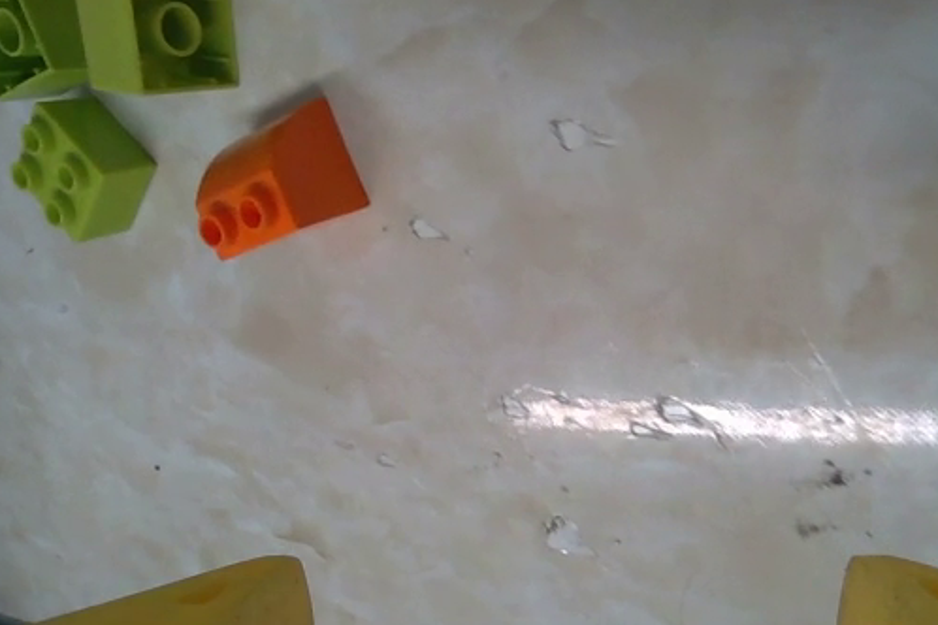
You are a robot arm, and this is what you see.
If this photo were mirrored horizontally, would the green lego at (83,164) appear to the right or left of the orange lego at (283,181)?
right
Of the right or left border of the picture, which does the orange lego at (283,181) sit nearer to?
left
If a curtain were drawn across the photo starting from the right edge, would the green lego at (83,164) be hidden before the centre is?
no
